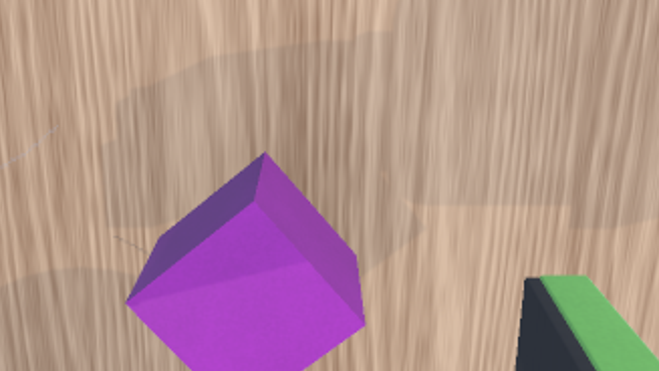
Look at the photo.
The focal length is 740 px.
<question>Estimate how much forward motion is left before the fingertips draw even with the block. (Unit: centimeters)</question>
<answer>1.2</answer>
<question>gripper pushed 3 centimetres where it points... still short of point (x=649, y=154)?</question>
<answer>Yes</answer>
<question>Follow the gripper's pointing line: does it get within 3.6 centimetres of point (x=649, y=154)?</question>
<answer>No</answer>
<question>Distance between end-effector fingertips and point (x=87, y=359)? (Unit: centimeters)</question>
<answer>6.6</answer>
